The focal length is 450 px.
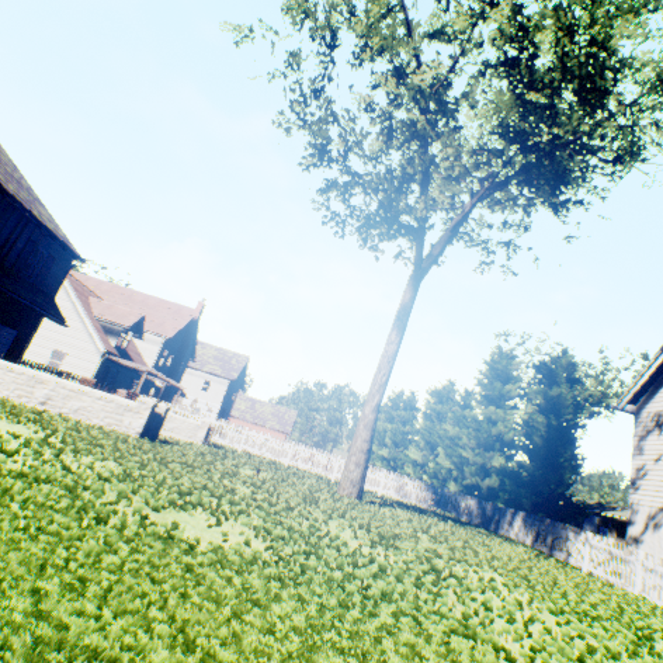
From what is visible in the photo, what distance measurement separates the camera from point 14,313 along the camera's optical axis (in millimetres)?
20887

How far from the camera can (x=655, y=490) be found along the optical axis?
49.1 ft

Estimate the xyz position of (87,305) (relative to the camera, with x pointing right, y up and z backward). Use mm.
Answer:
(-17213, 1936, -32026)

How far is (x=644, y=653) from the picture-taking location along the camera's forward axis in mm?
5902

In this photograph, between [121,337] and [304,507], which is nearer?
[304,507]

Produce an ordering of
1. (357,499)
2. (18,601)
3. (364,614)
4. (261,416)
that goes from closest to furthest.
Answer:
1. (18,601)
2. (364,614)
3. (357,499)
4. (261,416)

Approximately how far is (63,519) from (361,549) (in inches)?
165

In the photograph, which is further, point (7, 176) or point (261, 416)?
point (261, 416)

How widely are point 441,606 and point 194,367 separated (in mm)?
56804

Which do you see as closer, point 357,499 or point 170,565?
point 170,565

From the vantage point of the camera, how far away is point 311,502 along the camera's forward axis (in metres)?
9.90

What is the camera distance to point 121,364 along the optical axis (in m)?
33.7

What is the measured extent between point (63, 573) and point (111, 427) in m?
9.43

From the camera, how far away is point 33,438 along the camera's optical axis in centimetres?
747

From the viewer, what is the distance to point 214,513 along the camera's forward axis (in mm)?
6322

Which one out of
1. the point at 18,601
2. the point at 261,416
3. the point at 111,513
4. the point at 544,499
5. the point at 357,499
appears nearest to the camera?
the point at 18,601

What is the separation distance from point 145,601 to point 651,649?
621 cm

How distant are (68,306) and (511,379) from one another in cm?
3328

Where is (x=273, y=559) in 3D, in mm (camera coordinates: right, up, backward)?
(-662, -2595, -5354)

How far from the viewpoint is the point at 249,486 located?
30.7 feet

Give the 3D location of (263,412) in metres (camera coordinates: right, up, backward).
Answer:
(-11.89, -13.91, -80.28)

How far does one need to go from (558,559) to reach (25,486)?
1834 cm

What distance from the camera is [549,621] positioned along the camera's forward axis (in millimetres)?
6036
